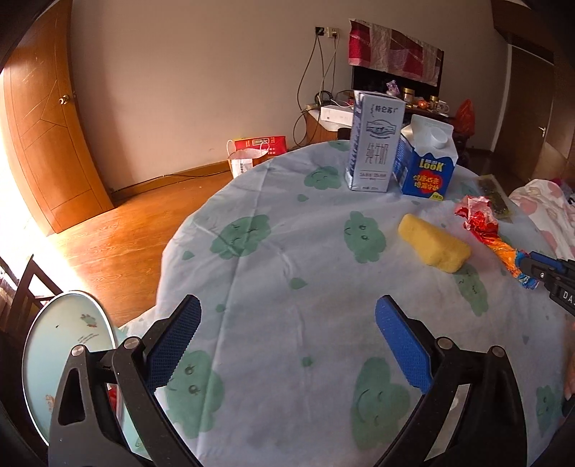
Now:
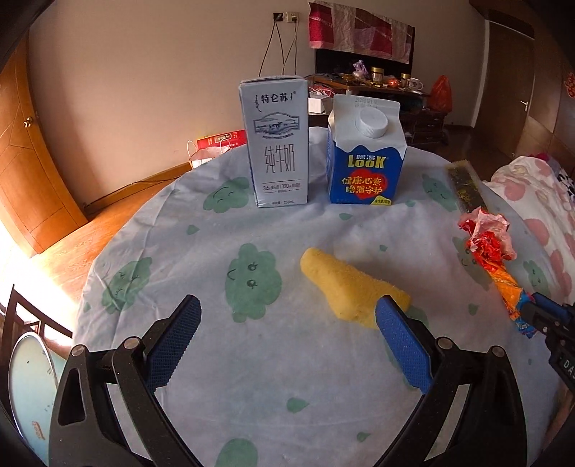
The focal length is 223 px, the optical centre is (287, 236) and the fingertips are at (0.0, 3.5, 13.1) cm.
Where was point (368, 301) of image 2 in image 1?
[452, 245]
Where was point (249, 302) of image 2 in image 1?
[366, 249]
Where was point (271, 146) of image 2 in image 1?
[373, 143]
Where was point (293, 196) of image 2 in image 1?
[378, 184]
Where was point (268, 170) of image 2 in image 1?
[367, 161]
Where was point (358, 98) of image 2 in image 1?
[427, 120]
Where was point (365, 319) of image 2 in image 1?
[445, 262]
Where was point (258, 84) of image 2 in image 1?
[376, 98]
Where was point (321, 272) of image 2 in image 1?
[416, 229]
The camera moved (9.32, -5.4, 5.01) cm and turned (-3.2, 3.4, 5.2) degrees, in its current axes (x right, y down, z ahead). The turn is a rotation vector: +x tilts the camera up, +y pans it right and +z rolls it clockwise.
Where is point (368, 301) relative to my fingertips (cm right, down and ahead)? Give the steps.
Same point in image 1: (452, 245)
Lens distortion: significant, but it mostly cancels in the depth
Corrected for the turn = (452, 245) rotated by (3.2, -3.4, -5.2) degrees = (432, 219)
Parallax in y = 219 - 301 = -82 px
Pixels from centre = 219 - 236 = -17 px
Depth = (focal length * move down - pixels from centre * move ahead) / parallax = (223 * (-5.4) - (-17) * 5.01) / (-82) = (-1204.2 - (-85.17)) / (-82) = -1119.03 / (-82) = 13.6 cm
Right of the camera ≈ 5.3 cm
Down from the camera ≈ 4.3 cm
From the fingertips = (right, down, depth) - fingertips = (5.3, 4.3, 13.6) - (0.0, 3.5, 13.1) = (5.3, 0.8, 0.5) cm
Between the fingers? no
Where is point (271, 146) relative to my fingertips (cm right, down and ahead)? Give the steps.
Same point in image 1: (373, 143)
Lens distortion: too large to triangulate
Estimated depth ≈ 18.5 cm
Right of the camera ≈ -1.5 cm
Down from the camera ≈ -7.9 cm
From the fingertips = (right, down, depth) - fingertips = (-1.5, -7.9, 18.5) - (0.0, 3.5, 13.1) = (-1.5, -11.4, 5.4) cm
Between the fingers? no
